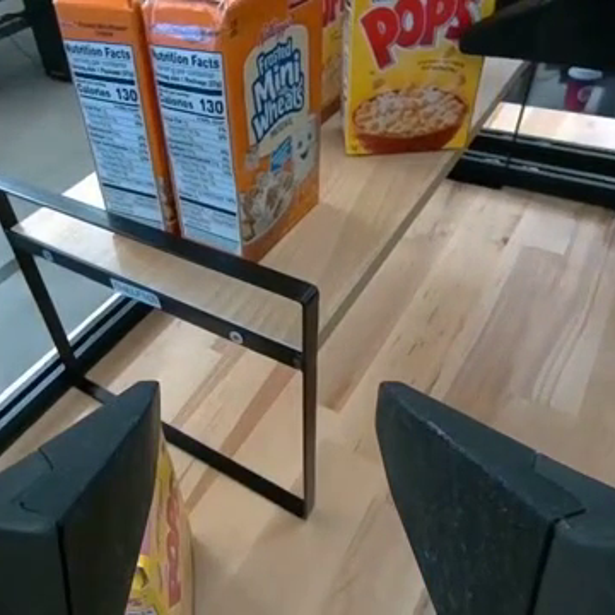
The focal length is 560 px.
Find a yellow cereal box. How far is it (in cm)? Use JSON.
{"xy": [410, 79], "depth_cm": 31.0}
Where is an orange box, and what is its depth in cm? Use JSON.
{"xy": [103, 26], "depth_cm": 22.1}
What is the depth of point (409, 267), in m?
0.48
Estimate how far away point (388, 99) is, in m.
0.32
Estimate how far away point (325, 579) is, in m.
0.30
